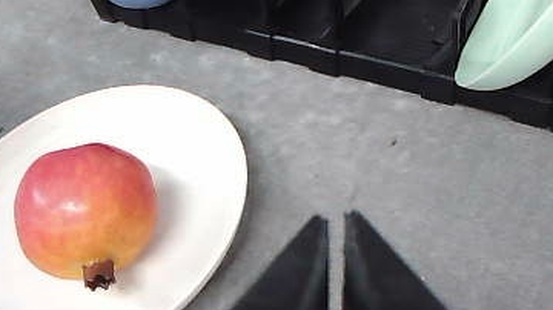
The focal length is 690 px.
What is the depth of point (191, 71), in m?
0.537
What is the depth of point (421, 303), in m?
0.091
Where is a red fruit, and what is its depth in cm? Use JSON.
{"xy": [86, 197], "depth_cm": 38.4}
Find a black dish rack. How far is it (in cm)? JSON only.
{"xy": [367, 16], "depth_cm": 53.5}
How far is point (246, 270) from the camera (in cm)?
41.0
